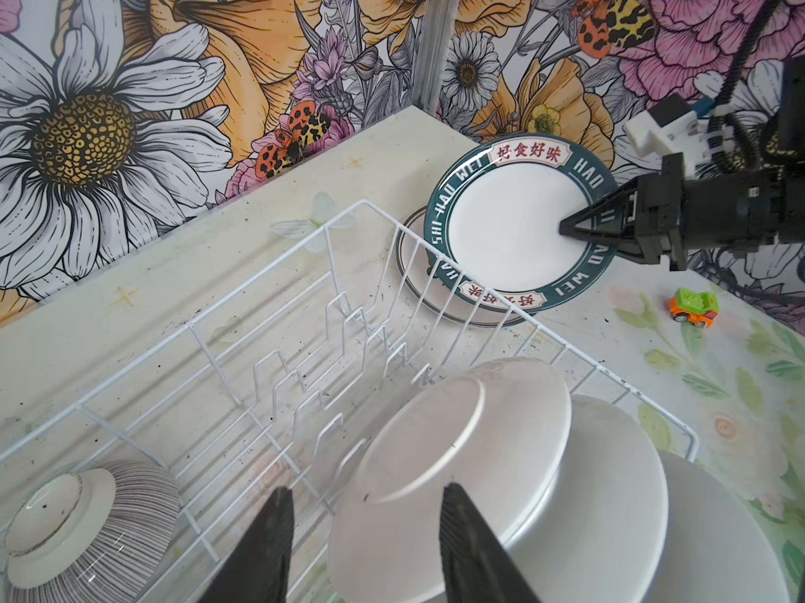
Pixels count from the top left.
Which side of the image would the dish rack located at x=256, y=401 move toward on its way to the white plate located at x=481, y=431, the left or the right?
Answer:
Right
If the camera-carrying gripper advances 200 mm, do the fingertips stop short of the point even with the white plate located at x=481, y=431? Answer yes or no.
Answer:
No
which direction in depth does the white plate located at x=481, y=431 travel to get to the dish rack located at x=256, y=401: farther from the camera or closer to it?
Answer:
Farther
